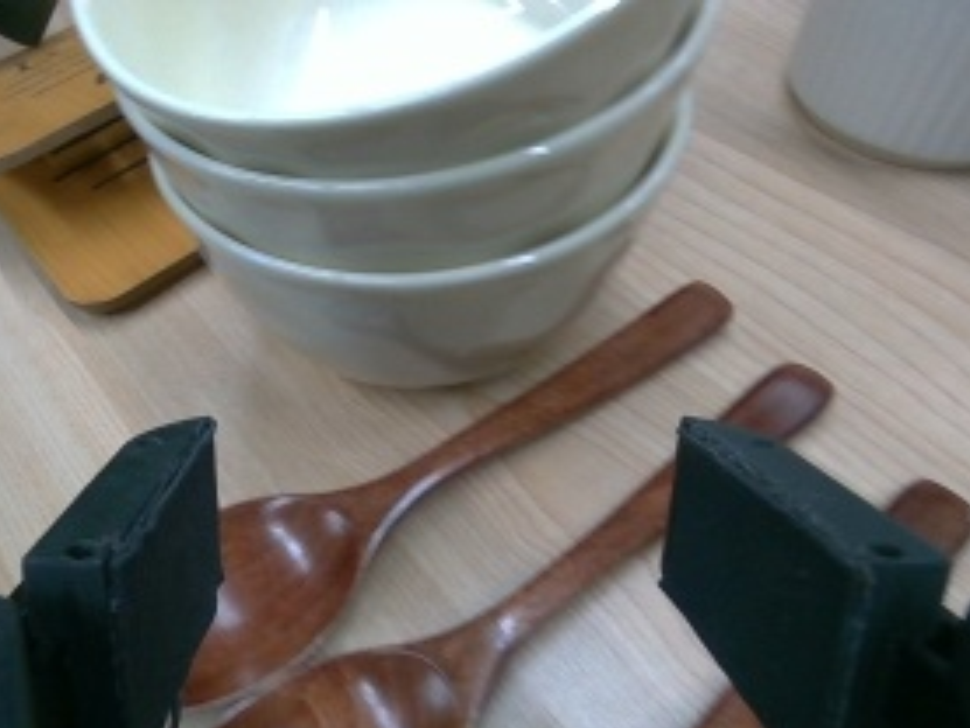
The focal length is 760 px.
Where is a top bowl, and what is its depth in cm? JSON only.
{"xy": [327, 89], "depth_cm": 19.9}
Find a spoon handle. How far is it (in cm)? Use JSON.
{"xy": [688, 316], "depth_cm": 20.1}
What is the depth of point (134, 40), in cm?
15.6
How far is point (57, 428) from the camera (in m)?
0.211
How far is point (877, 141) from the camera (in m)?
0.229
